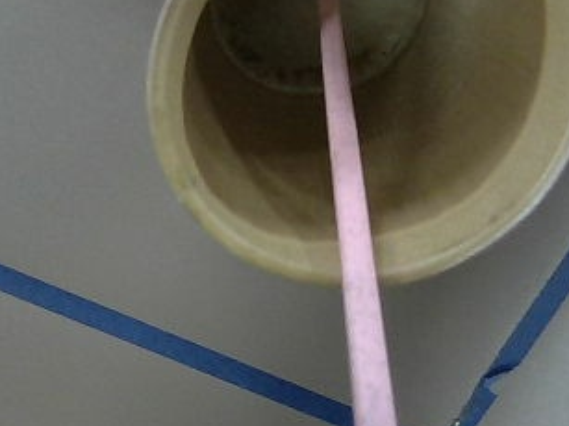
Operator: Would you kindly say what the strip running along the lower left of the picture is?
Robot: Blue tape, by the look of it
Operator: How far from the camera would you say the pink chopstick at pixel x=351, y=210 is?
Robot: Roughly 17.2 centimeters from the viewpoint.
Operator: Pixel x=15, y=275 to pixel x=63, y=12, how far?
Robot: Just about 9.7 centimeters.
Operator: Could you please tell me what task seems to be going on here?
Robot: Possibly putting a stick into a cup, or taking it out
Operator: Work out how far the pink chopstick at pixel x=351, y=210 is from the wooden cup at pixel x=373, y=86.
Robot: They're about 10.5 centimeters apart.
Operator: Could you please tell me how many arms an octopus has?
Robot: An octopus has eight arms.
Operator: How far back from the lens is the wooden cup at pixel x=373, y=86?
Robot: Its depth is about 26.8 centimeters.
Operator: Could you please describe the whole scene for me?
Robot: A tan, round container is seen from above, with a long pink stick reaching into it. The surface around it is plain and greyish, with blue strips that look like tape in the lower left and lower right. The image is a little soft and dim.
